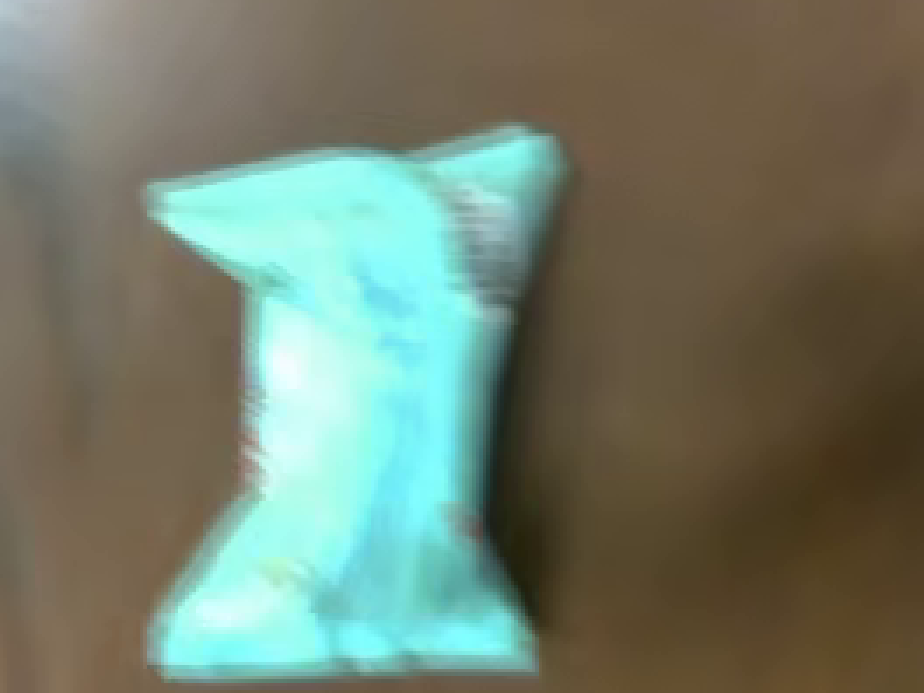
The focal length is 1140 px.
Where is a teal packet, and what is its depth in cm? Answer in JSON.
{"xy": [379, 243], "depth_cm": 22.8}
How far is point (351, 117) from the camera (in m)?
0.258
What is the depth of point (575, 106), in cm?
26.6
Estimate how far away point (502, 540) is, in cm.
28.7
